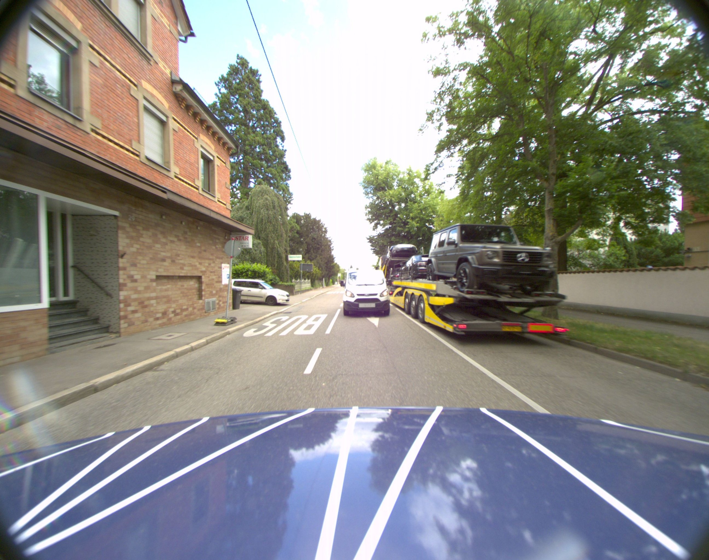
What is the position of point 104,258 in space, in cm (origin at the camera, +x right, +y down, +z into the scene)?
(-608, -59, 602)

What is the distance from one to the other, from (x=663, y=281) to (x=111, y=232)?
16.2m

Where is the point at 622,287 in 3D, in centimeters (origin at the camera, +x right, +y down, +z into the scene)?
(1009, 17, 941)

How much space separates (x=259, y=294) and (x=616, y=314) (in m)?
16.5

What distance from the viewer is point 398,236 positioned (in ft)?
101

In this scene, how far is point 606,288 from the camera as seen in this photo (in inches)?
395

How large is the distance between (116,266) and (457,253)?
337 inches

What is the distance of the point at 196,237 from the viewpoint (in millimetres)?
9153

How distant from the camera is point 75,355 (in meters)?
5.20

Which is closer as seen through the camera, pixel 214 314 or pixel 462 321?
pixel 462 321

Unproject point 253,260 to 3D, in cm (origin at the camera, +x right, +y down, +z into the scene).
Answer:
(-788, -167, 1918)

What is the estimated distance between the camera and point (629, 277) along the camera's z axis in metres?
9.18

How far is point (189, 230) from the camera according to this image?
344 inches

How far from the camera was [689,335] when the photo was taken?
694 centimetres

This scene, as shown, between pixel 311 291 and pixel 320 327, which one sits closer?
pixel 320 327

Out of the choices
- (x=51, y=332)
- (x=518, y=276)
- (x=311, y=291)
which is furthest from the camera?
(x=311, y=291)

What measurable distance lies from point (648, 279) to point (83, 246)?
16.9 meters

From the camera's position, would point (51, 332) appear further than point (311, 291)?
No

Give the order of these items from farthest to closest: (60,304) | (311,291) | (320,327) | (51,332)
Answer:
1. (311,291)
2. (320,327)
3. (60,304)
4. (51,332)

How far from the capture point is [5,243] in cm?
428

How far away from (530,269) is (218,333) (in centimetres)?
820

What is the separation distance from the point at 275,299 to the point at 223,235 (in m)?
4.85

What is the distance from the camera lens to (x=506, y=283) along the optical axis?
479 centimetres
